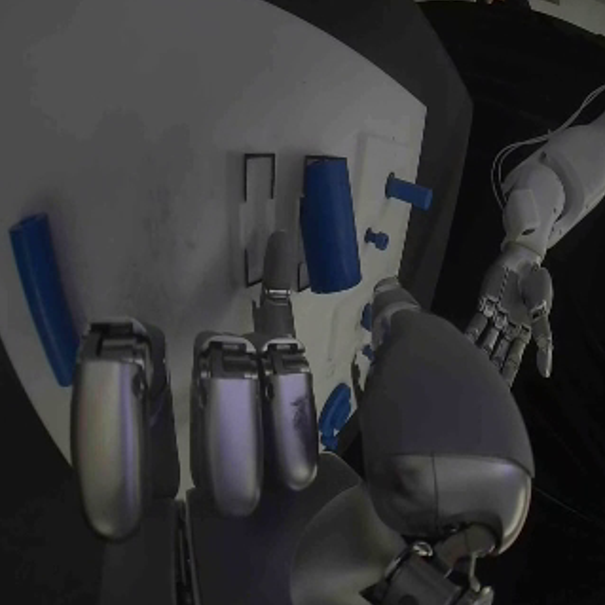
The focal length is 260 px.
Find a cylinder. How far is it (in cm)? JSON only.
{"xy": [329, 222], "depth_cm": 13.9}
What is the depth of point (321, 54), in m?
0.130
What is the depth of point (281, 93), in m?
0.121
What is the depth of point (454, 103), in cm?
36.7
